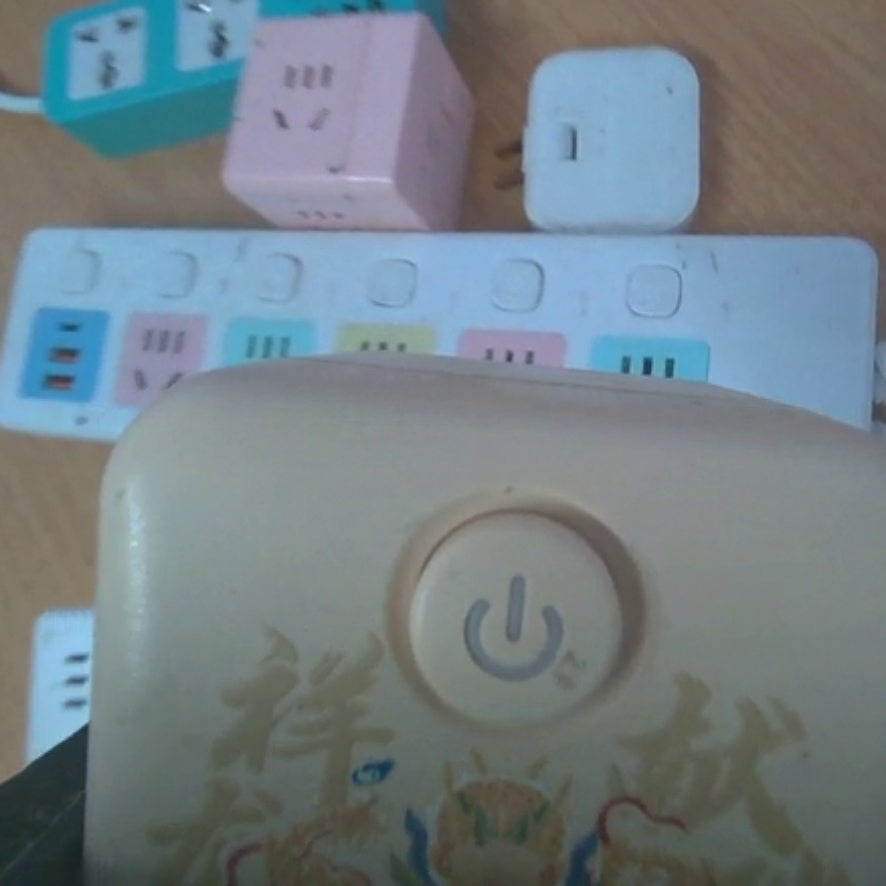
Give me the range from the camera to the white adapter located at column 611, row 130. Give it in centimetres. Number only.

25.8

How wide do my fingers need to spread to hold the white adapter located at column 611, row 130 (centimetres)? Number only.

5.7

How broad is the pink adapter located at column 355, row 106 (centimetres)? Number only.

8.1

